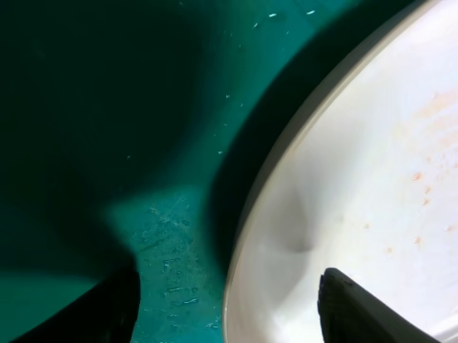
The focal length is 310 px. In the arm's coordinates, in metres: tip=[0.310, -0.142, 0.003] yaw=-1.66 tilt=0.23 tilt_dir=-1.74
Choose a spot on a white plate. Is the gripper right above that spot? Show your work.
White plate: pixel (400, 171)
Spot straight below the gripper: (221, 262)
Offset right in the image ≈ 0.059 m
Offset up in the image ≈ 0.029 m
Image right, in the arm's axes = (cos(yaw), sin(yaw)) = (cos(-1.66), sin(-1.66)) = (-0.089, -0.996)
Image up, in the arm's axes = (-sin(yaw), cos(yaw)) = (0.996, -0.089)
Move = offset right × image right + offset up × image up = 0.059 × (-0.089, -0.996) + 0.029 × (0.996, -0.089) = (0.024, -0.061) m
Goal = tip + move = (0.310, -0.142) + (0.024, -0.061) = (0.334, -0.203) m
Length of the move = √(0.024² + (-0.061)²) = 0.066 m
Lined up (within 0.02 m)? 0.066 ≥ 0.02, so no
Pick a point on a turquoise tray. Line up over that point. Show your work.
Turquoise tray: pixel (36, 113)
Spot straight below the gripper: (221, 262)
Offset right in the image ≈ -0.043 m
Offset up in the image ≈ 0.053 m
Image right, in the arm's axes = (cos(yaw), sin(yaw)) = (cos(-1.66), sin(-1.66)) = (-0.089, -0.996)
Image up, in the arm's axes = (-sin(yaw), cos(yaw)) = (0.996, -0.089)
Move = offset right × image right + offset up × image up = -0.043 × (-0.089, -0.996) + 0.053 × (0.996, -0.089) = (0.057, 0.038) m
Goal = tip + move = (0.310, -0.142) + (0.057, 0.038) = (0.367, -0.104) m
Length of the move = √(0.057² + 0.038²) = 0.069 m
Lined up before the move (within 0.02 m)? 0.069 ≥ 0.02, so no
